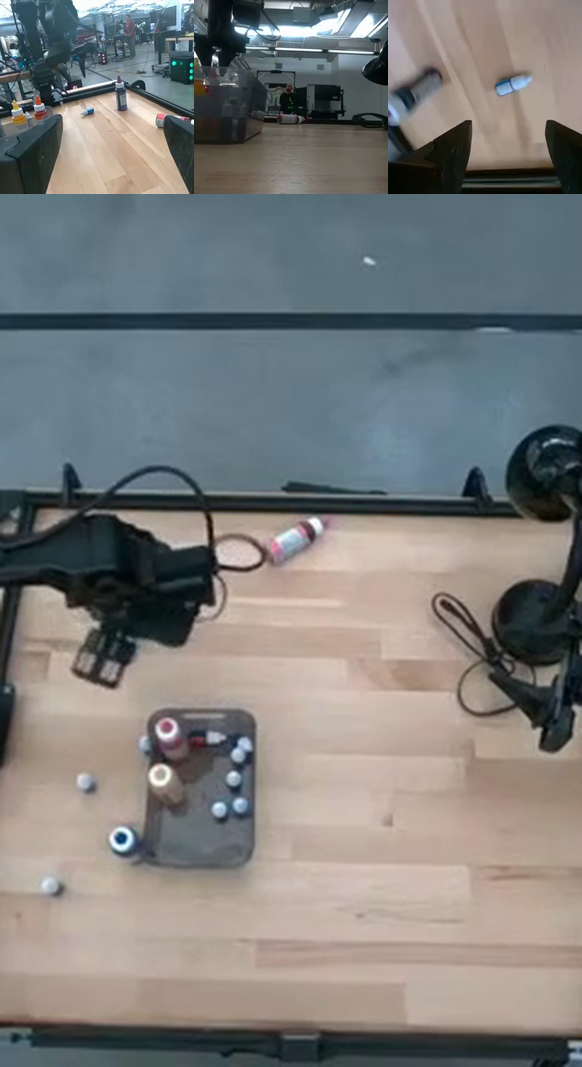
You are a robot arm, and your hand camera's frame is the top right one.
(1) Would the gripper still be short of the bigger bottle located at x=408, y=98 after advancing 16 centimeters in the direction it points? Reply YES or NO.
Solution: NO.
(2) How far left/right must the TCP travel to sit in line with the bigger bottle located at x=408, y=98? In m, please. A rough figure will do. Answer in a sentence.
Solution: The lateral shift required before the jaws line up with the bigger bottle located at x=408, y=98 is 0.11 meters left.
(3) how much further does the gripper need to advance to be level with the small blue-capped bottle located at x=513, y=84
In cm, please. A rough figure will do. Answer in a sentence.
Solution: The axial distance from the jaws to the small blue-capped bottle located at x=513, y=84 is 12 centimeters.
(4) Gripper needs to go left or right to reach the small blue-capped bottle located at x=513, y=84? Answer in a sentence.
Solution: Compared with the jaws, the small blue-capped bottle located at x=513, y=84 is off to the right.
